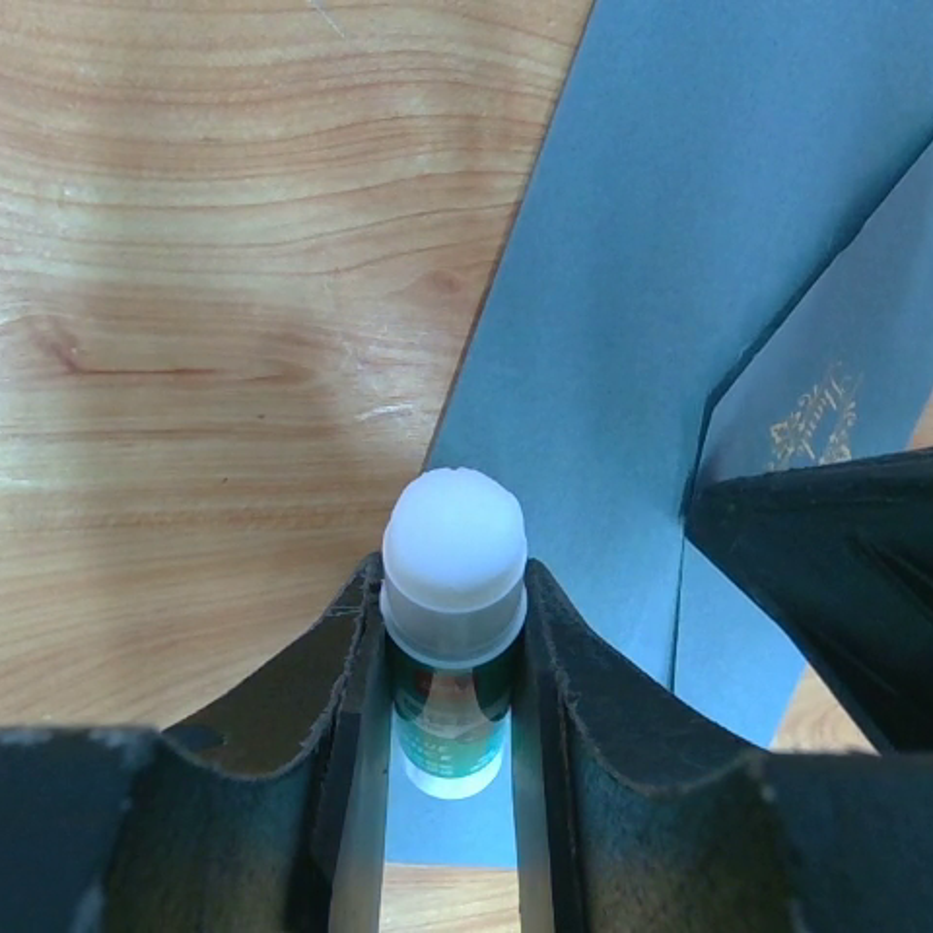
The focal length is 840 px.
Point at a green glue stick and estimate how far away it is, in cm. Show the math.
Location: (455, 535)
Edge pixels: (389, 633), (518, 633)
Span in pixels = 518 − 389 = 129 px
Actual span ≈ 1.6 cm
Depth = focal length × actual span ÷ span in pixels = 840 × 1.6 ÷ 129 = 10.4 cm
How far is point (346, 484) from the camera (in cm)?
14.6
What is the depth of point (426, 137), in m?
0.132
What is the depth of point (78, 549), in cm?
13.2
